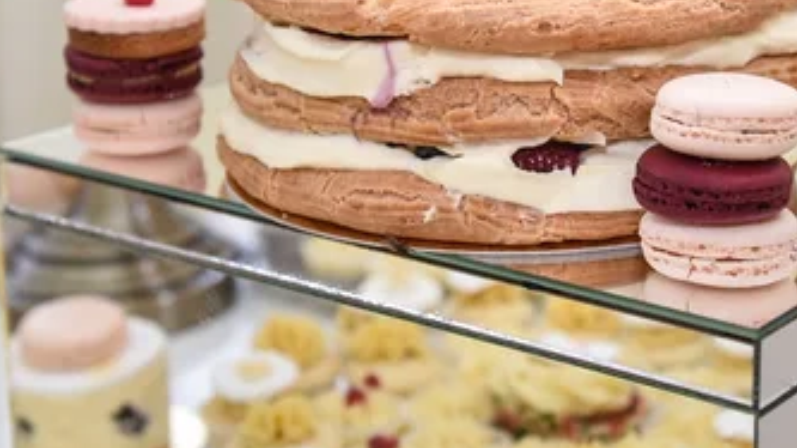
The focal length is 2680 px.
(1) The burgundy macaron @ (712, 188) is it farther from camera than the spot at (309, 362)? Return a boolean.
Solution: false
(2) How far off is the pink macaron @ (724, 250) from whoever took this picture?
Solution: The photo places the pink macaron @ (724, 250) at a depth of 75.4 centimetres.
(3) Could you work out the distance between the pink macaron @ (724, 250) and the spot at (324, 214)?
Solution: Measured in 3D, the distance from the pink macaron @ (724, 250) to the spot at (324, 214) is 13.3 centimetres.
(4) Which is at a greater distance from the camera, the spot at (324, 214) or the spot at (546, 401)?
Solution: Seen from the camera, of the spot at (324, 214) and the spot at (546, 401) the further one is the spot at (546, 401).
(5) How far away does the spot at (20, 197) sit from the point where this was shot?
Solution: The z-distance from the camera to the spot at (20, 197) is 93.0 centimetres.
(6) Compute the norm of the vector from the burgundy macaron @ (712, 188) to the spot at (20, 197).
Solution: Measured point to point, the burgundy macaron @ (712, 188) and the spot at (20, 197) are 29.0 centimetres apart.
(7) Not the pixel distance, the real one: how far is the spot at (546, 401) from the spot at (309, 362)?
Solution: A straight line from the spot at (546, 401) to the spot at (309, 362) would be 10.6 centimetres long.
